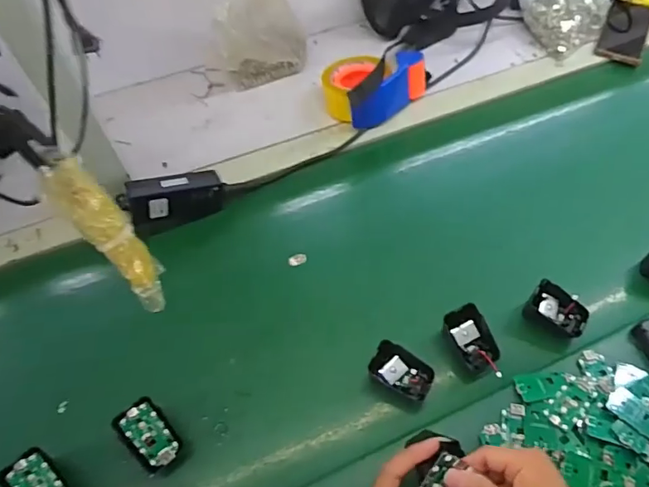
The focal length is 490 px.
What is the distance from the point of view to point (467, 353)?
0.54m

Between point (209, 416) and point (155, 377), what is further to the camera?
point (155, 377)

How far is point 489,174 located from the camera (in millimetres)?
744

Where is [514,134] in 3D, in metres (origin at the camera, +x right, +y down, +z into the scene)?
(0.303, -0.173, 0.779)

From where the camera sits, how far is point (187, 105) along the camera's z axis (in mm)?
796

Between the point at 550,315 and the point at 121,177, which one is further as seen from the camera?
the point at 121,177

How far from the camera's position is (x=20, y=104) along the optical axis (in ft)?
2.04

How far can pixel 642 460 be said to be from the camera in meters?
0.45

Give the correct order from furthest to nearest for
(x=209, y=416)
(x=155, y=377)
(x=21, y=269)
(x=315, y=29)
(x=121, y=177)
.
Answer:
(x=315, y=29)
(x=155, y=377)
(x=21, y=269)
(x=121, y=177)
(x=209, y=416)

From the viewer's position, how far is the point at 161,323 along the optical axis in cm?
79.6

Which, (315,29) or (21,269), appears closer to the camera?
(21,269)

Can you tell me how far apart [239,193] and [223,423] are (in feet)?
1.01

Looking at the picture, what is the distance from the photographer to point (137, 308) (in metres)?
0.76

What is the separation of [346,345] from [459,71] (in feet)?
1.59

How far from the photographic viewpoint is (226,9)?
0.72 m

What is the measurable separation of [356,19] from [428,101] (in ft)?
0.90

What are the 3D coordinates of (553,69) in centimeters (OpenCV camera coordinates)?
(38.4, -29.1, 82.0)

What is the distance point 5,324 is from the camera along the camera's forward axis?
2.259 ft

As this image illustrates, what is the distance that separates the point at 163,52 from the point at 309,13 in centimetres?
27.1

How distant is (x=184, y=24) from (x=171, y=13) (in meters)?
0.03

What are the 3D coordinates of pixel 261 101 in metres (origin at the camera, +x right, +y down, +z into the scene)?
(-0.101, -0.231, 0.832)

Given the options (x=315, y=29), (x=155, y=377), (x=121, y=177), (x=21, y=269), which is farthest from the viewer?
(x=315, y=29)

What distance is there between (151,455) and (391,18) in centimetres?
76.8
